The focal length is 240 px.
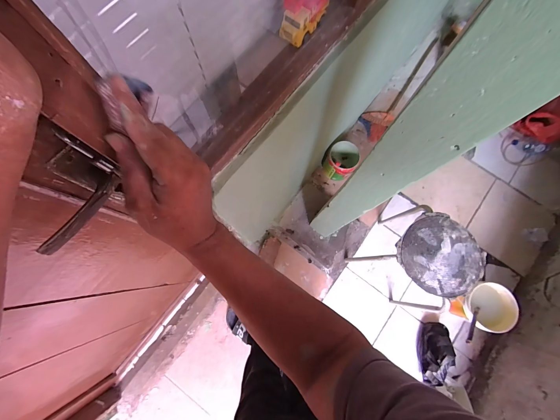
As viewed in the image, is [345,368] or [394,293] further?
[394,293]

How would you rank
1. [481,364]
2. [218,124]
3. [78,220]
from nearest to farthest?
[78,220] → [218,124] → [481,364]

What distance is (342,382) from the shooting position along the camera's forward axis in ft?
0.78

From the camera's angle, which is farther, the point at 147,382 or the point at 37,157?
the point at 147,382

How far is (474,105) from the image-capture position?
0.27 metres

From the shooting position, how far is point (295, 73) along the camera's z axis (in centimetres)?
44.7

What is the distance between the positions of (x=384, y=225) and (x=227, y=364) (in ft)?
3.46

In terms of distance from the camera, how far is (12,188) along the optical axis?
13.5cm

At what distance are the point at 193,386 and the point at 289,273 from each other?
67.9cm

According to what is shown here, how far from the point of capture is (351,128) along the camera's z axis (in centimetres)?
151.5

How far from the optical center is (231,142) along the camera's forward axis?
16.41 inches

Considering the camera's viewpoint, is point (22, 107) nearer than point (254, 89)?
Yes

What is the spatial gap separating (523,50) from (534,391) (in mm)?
1402

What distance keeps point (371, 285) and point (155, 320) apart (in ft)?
3.46

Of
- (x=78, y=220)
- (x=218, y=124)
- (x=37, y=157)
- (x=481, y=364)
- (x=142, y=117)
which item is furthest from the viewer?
(x=481, y=364)

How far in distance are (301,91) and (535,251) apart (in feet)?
5.22

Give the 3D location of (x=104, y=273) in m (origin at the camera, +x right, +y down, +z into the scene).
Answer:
(-0.358, 0.128, 0.496)

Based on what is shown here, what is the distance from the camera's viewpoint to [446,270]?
0.81 m

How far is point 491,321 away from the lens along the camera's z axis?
1.15 m

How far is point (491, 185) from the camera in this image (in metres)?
1.42

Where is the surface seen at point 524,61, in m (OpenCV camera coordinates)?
(0.215, -0.130, 0.214)

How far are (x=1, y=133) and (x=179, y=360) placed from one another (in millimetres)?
1311

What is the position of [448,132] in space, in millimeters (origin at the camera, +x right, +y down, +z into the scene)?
(219, -101, 317)
